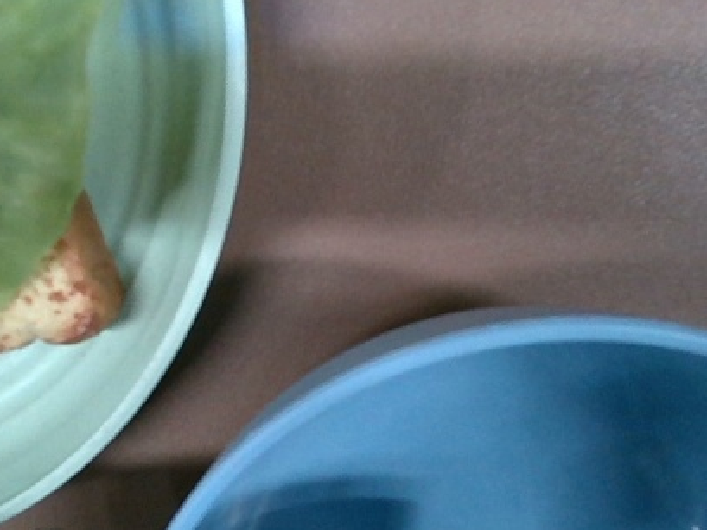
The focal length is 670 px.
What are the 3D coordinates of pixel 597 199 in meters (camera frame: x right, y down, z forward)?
(0.051, -0.013, 0.146)

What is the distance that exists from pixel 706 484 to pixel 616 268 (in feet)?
0.158

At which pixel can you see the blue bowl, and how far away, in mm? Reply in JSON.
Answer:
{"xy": [569, 489], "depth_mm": 153}

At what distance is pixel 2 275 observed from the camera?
0.110 meters

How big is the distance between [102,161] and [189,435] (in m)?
0.065

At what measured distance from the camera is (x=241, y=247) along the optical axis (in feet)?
0.465

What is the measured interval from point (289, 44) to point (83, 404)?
0.082 metres

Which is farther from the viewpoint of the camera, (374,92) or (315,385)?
(374,92)

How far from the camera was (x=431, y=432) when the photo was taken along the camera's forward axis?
5.80 inches

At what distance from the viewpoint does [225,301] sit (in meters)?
0.144

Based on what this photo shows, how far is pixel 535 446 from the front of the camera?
151 millimetres

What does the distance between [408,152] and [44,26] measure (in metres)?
0.071

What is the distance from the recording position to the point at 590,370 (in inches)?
5.42

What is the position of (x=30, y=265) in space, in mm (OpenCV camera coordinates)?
(-55, 0, 110)

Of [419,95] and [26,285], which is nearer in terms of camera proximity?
[26,285]

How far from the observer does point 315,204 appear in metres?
0.141

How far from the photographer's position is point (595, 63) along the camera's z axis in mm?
140
